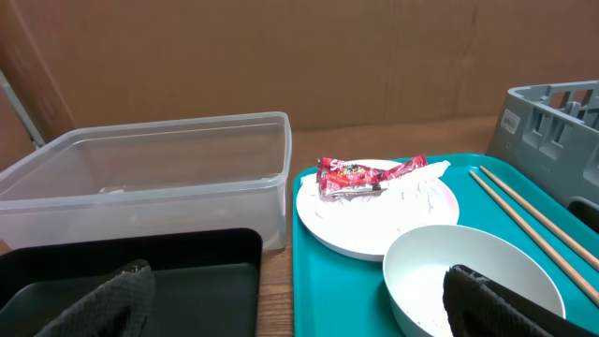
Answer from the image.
To reach the horizontal middle of the picture, the black tray located at (204, 262) must slide right.
The side of the image the bowl located at (433, 247) must move toward to reach the black tray located at (204, 262) is the left.
The side of the image the black tray located at (204, 262) must move toward to reach the teal tray located at (342, 305) is the right.
